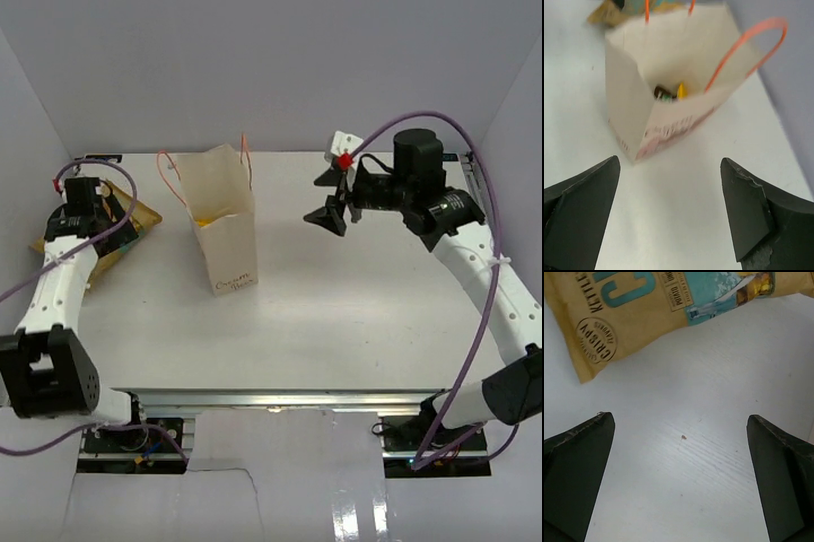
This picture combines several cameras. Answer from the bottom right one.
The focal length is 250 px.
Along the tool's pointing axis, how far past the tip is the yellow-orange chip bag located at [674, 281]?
approx. 13.1 centimeters
